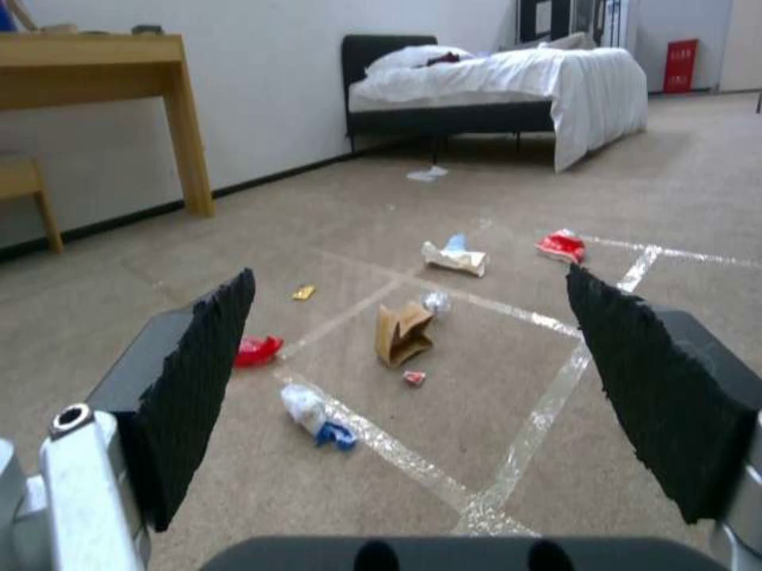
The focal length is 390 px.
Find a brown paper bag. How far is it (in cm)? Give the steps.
Pixel: (400, 338)
Edge pixels: (375, 335), (425, 335)
Span in the image = 425 - 375 = 50 px
True span: about 13.0 cm
Depth = focal length * true span / span in the image = 390 * 13.0 / 50 = 101.4 cm
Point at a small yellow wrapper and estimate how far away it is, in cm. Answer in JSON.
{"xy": [302, 294], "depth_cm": 131.1}
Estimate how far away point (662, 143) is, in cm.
278.4
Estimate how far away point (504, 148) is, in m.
3.265
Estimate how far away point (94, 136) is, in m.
2.283
